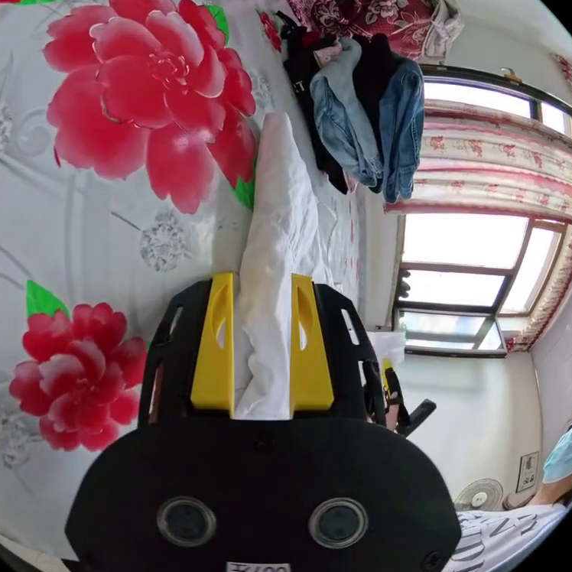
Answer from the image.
- point [358, 108] compared to point [187, 199], nearer: Point [187, 199].
- depth to point [382, 108]: 25.2 centimetres.
- point [238, 266]-to-point [429, 433] depth gap: 134.2 centimetres.
